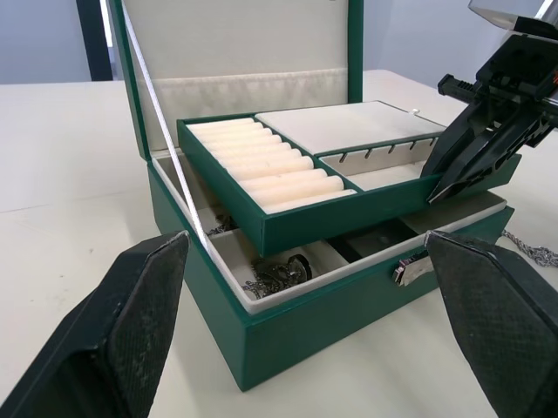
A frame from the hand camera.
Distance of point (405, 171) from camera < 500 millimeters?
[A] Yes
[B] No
A
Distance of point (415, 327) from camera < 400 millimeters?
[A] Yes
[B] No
A
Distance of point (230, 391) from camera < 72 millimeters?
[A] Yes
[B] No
B
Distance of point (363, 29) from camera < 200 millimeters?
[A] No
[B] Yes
A
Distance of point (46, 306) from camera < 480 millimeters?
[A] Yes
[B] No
A
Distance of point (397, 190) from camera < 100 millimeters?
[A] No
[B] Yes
A
